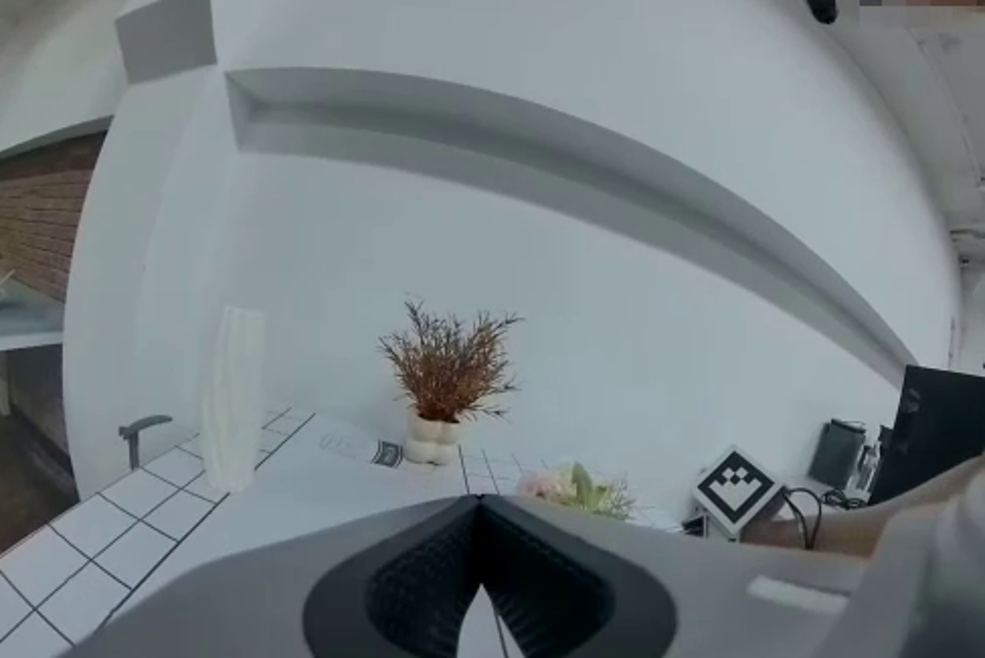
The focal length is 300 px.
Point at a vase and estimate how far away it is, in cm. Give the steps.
Position in the image: (431, 440)
Edges: (408, 436), (458, 441)
Size in the image = sqrt((458 - 408)^2 + (441 - 436)^2) = 50 px
Actual size ≈ 8.6 cm
Distance from the camera = focal length * actual size / size in the image = 300 * 8.6 / 50 = 51.6 cm
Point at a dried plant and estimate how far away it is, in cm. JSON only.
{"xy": [450, 365], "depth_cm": 48.3}
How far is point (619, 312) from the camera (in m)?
0.745
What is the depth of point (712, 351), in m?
0.787
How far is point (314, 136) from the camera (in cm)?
62.5
